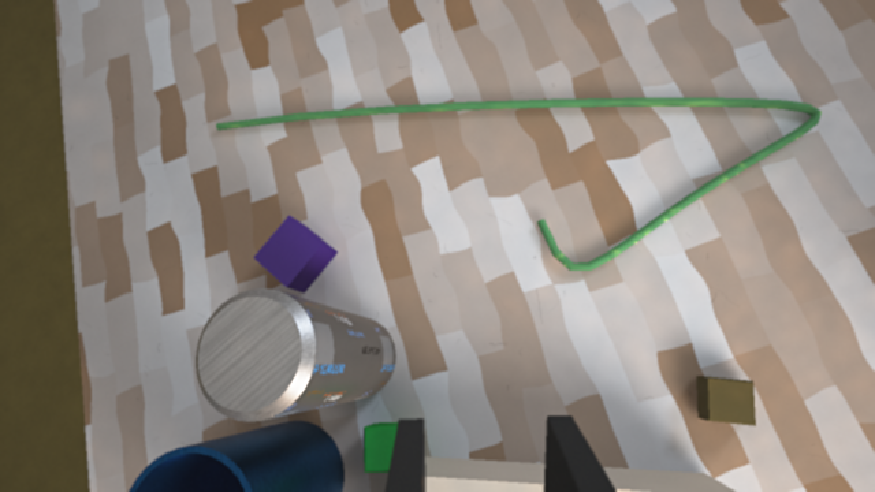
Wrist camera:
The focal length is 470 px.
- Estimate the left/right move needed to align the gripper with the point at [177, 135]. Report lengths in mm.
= left by 221
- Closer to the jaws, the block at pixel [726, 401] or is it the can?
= can
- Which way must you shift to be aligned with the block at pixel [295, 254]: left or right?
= left
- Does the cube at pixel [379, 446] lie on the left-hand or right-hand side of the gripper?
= left
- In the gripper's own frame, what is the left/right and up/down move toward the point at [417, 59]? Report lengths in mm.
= left by 21, then up by 126
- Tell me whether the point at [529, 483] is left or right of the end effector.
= right
